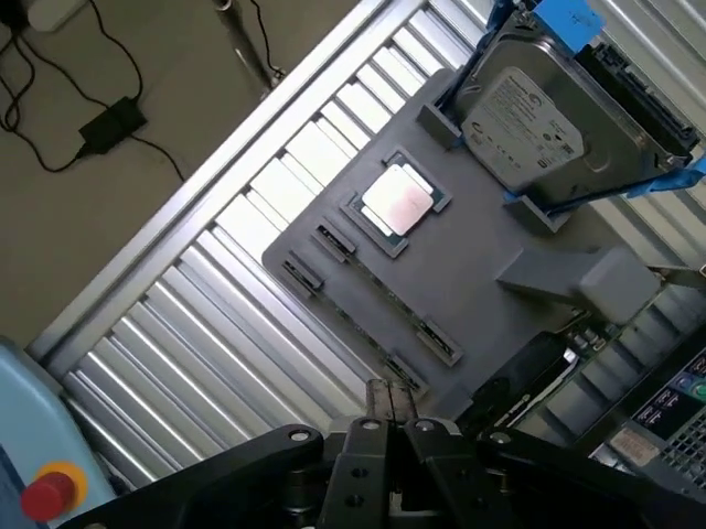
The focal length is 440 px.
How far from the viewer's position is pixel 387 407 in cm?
13.2

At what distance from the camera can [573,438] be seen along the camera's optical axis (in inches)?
13.65

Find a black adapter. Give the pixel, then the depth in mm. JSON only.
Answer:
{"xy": [109, 126], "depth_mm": 1210}

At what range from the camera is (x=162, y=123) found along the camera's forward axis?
1.218m

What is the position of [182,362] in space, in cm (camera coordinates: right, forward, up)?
(-13.7, 34.9, -7.5)

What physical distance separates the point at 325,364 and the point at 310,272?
0.079 metres

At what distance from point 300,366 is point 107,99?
48.32 inches

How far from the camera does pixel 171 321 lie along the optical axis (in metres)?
0.349

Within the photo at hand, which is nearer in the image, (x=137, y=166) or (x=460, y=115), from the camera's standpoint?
(x=460, y=115)

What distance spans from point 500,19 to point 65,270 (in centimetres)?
138.9

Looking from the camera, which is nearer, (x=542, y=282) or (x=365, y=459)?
(x=365, y=459)

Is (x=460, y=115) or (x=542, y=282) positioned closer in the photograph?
(x=542, y=282)

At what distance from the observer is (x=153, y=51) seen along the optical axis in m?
1.214

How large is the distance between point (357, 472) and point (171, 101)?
1.342m

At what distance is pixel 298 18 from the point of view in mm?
1212

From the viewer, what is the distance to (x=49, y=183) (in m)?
1.240

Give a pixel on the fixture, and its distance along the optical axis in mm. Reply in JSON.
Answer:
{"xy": [463, 274], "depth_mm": 332}

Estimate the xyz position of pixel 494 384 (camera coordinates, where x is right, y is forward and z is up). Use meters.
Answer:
(0.098, 0.296, -0.078)

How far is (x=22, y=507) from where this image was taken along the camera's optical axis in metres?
0.288
